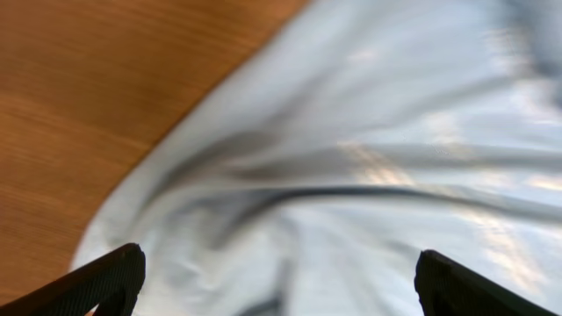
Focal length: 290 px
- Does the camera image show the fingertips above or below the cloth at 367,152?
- In the camera image, the fingertips are below the cloth at 367,152.
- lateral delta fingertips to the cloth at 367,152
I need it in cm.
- Estimate: 6.0 cm to the right.
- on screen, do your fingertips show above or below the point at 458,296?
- The fingertips appear above the point at 458,296 in the image.
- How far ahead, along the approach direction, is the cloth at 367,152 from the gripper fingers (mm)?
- The cloth at 367,152 is 111 mm ahead.
